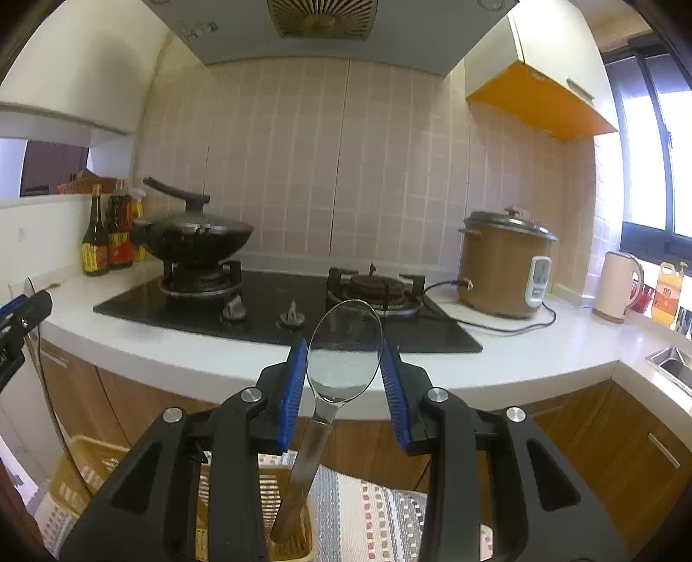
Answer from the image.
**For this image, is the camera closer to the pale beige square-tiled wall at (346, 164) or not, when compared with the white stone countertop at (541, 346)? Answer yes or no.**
No.

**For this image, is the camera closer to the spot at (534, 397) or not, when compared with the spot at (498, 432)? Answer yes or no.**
No.

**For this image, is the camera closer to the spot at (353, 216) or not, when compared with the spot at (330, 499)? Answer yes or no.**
No.

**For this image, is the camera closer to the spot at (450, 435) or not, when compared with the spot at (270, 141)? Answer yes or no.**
Yes.

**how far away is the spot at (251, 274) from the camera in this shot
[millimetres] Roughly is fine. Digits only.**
715

